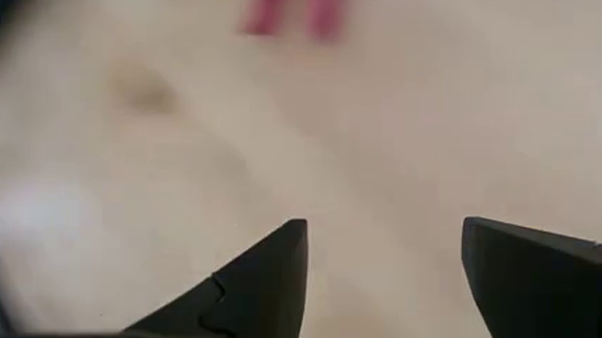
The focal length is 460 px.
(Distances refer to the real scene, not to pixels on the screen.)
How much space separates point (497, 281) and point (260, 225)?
0.245 m

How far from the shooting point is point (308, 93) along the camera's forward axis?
12.53 inches

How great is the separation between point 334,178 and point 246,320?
23.8cm

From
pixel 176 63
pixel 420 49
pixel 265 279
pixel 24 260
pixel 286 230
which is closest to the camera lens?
pixel 265 279

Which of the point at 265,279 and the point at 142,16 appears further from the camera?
the point at 142,16

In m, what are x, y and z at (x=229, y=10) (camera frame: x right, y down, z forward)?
(-0.054, -0.123, 0.358)

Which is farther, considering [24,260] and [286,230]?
[24,260]

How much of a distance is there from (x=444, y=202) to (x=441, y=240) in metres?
0.023

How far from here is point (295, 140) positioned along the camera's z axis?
31.8cm

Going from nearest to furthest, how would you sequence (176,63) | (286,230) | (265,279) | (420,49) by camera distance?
(265,279)
(286,230)
(420,49)
(176,63)

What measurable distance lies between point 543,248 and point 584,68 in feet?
0.714

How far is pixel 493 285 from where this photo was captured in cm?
8.7

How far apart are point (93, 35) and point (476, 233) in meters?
0.412

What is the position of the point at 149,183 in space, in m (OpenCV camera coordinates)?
(-0.116, 0.011, 0.368)

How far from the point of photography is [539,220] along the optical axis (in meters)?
0.244

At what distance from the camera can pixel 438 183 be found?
0.890ft

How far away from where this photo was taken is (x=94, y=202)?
390mm

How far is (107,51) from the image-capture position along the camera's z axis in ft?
1.340

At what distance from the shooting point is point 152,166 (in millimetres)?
369

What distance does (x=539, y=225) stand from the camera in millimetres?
244

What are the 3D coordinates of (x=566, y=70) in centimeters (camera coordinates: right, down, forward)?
(15.3, -5.7, 24.8)

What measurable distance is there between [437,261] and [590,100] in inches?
5.01
